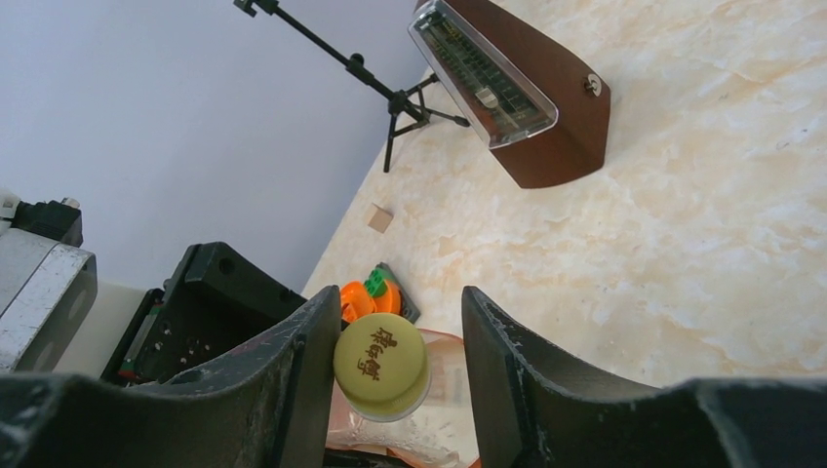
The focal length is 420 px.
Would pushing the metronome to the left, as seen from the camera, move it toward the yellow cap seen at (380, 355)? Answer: yes
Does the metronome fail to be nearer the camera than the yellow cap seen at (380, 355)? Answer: yes
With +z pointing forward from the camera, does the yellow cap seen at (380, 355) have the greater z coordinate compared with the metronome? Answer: no
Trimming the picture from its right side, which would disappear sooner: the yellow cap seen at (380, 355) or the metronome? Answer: the metronome
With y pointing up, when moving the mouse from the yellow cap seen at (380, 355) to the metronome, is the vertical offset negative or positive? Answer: positive
